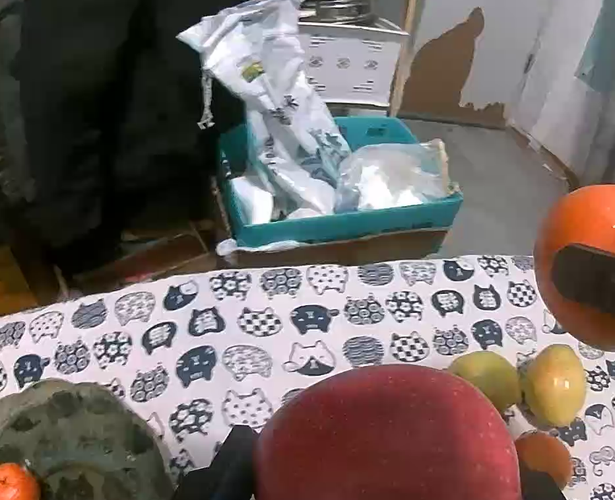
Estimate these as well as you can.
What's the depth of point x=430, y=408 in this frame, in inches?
3.0 in.
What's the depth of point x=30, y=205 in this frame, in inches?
20.2 in.
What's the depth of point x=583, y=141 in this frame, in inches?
56.2 in.
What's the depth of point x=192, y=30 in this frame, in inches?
17.6 in.
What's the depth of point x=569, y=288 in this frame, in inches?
4.3 in.
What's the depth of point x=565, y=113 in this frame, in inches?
58.5 in.
